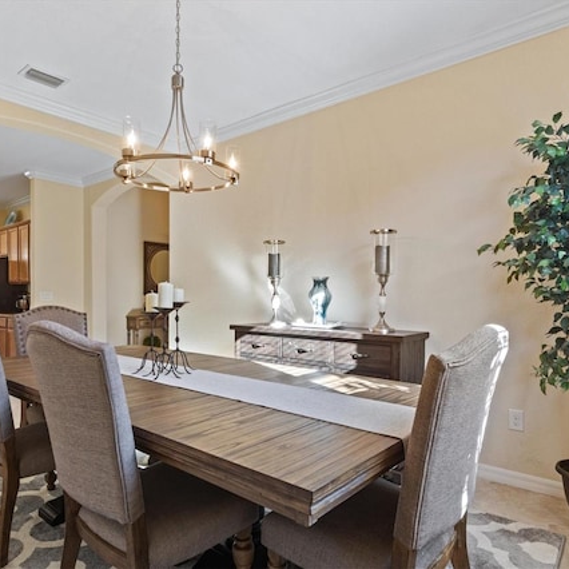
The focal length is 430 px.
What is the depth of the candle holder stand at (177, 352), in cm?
236.4
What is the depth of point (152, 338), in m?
2.246
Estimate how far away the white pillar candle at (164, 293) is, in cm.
198.9
